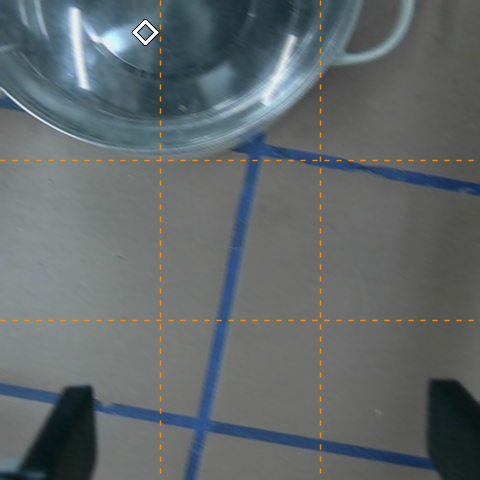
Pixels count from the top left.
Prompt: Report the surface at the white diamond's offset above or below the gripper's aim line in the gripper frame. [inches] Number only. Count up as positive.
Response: 6.0

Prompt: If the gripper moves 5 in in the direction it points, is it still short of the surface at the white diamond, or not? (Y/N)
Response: Y

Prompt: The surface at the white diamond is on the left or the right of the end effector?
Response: left

